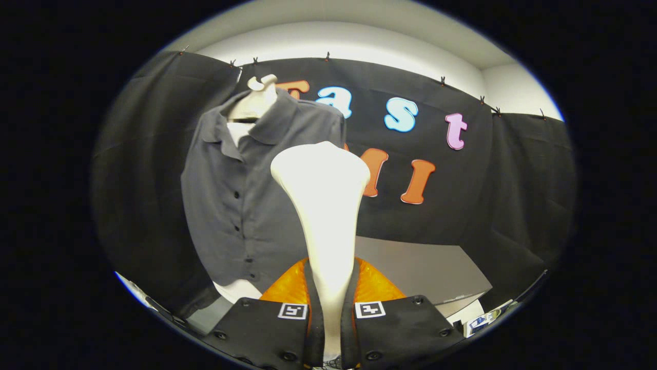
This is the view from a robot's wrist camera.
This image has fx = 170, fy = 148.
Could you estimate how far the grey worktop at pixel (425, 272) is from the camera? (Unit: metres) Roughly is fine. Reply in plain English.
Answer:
The camera is 0.39 m from the grey worktop at pixel (425, 272).
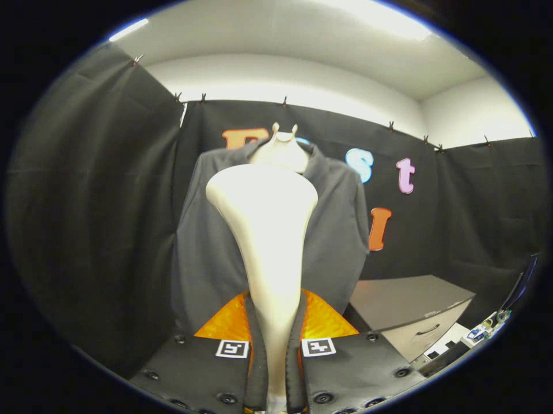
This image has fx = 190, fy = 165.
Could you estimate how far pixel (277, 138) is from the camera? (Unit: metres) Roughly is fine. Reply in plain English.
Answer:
The camera is 0.42 m from pixel (277, 138).
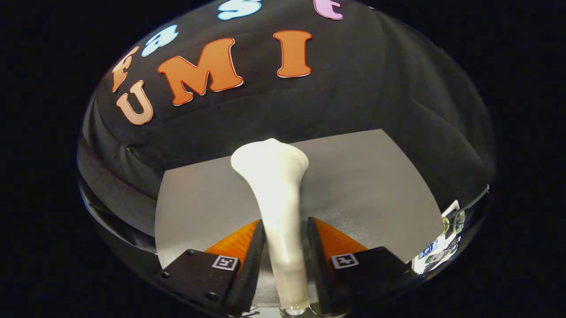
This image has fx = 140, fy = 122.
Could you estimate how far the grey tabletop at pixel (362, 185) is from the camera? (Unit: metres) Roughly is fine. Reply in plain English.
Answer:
The camera is 0.20 m from the grey tabletop at pixel (362, 185).
